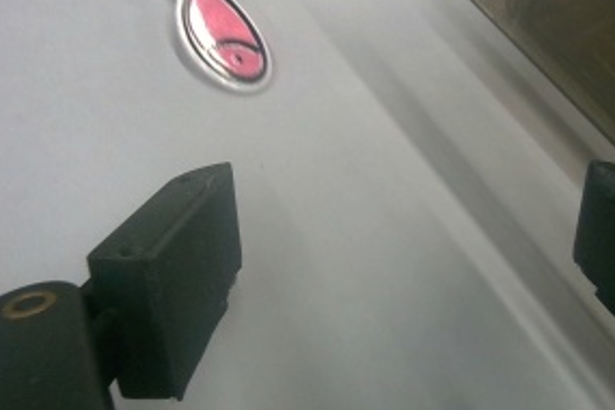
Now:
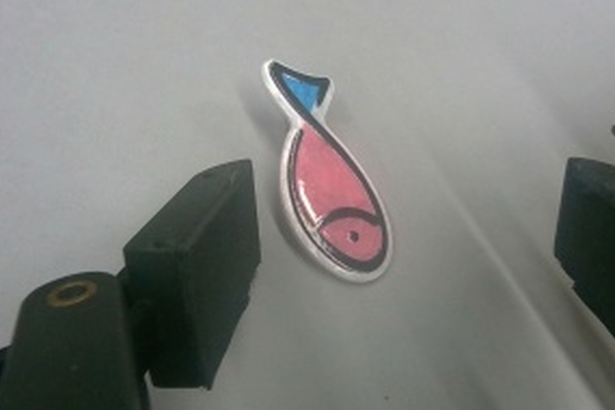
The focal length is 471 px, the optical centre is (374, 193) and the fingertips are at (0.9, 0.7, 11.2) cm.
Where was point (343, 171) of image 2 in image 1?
[229, 13]
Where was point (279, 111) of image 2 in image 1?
out of view
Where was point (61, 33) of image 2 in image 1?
out of view
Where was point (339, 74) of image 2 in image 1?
out of view
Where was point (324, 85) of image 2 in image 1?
out of view
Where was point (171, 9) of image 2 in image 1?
out of view
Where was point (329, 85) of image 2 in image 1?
out of view
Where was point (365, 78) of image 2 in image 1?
out of view
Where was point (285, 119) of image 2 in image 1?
out of view
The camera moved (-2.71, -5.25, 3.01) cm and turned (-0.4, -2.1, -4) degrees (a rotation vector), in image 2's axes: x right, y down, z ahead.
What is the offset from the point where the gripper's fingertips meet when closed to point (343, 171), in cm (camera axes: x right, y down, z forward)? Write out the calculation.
Same point in image 1: (229, 13)
Lens distortion: small
Corrected for the turn = (229, 13) rotated by (0.4, 2.1, 4) degrees = (260, 2)
Disparity in y = 2 - 171 = -169 px
Pixels from centre = 2 - 193 = -191 px
Depth = (focal length * move down - pixels from centre * move ahead) / disparity = (471 * (-5.25) - (-191) * 3.01) / (-169) = (-2472.75 - (-574.91)) / (-169) = -1897.84 / (-169) = 11.2 cm
Right of the camera = (x - centre x) * depth / focal length = (343 - 374) * 11.2 / 471 = -0.7 cm
Down from the camera = (y - centre y) * depth / focal length = (171 - 193) * 11.2 / 471 = -0.5 cm
Offset = (right, down, depth) - fingertips = (-0.7, -0.5, 11.2) - (0.9, 0.7, 11.2) = (-1.6, -1.2, 0.0) cm
Between the fingers? maybe
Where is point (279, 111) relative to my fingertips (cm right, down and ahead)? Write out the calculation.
Same point in image 1: out of view, so can't triangulate
Depth by eye: about 12.4 cm
Right of the camera = (x - centre x) * depth / focal length = (279 - 374) * 12.4 / 471 = -2.5 cm
Down from the camera = (y - centre y) * depth / focal length = (111 - 193) * 12.4 / 471 = -2.2 cm
Offset = (right, down, depth) - fingertips = (-2.5, -2.2, 12.4) - (0.9, 0.7, 11.2) = (-3.4, -2.9, 1.2) cm
Between the fingers? no
